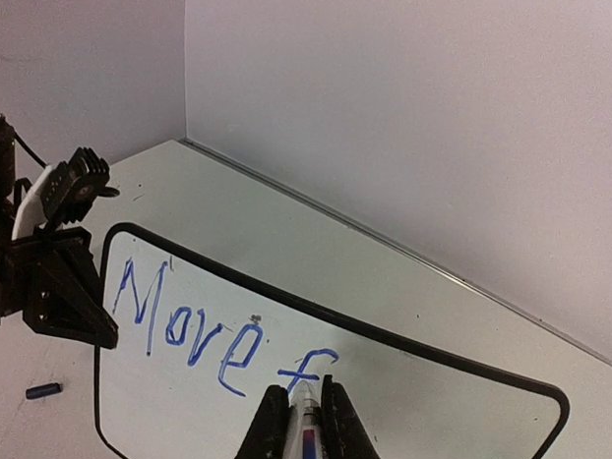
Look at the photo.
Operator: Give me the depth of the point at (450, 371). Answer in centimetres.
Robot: 15.7 centimetres
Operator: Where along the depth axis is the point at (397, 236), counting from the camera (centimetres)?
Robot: 55.4 centimetres
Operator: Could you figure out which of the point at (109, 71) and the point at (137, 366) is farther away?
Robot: the point at (109, 71)
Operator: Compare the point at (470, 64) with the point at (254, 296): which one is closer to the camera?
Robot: the point at (254, 296)
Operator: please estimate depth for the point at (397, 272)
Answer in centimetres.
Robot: 48.8 centimetres
